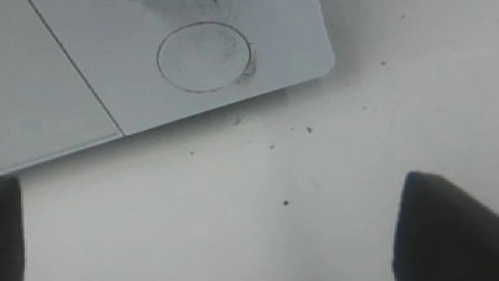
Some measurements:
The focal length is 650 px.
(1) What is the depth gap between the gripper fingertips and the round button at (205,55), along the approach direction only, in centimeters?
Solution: 13.6
